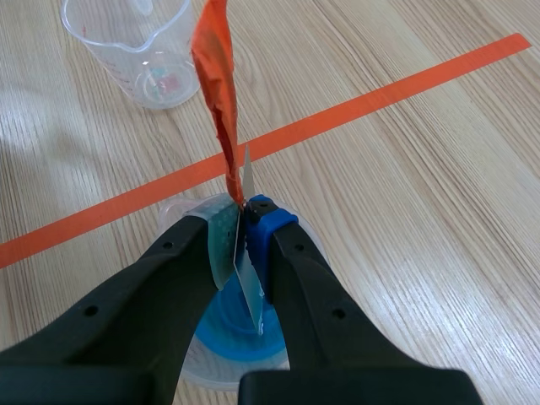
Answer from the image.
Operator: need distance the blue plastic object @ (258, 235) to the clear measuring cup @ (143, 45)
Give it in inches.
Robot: about 8.4 inches
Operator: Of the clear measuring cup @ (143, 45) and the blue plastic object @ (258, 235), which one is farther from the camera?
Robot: the clear measuring cup
